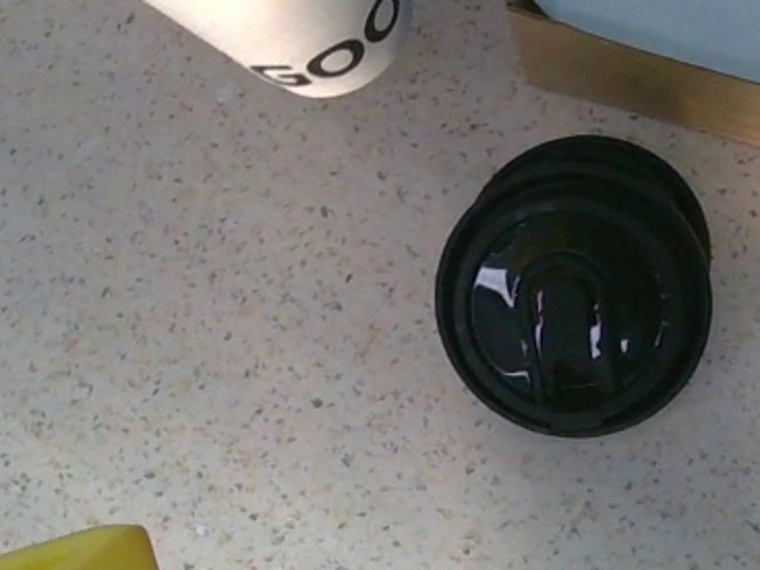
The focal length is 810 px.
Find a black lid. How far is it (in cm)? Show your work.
Location: (574, 268)
Edge pixels: (437, 287), (709, 287)
Apparent span = 709 - 437 = 272 px
Real span ≈ 8.6 cm
Distance from the camera = focal length × real span / apparent span = 810 × 8.6 / 272 = 25.6 cm
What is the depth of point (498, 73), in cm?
32.2
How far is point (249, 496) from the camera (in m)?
0.297
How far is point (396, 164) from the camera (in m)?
0.320
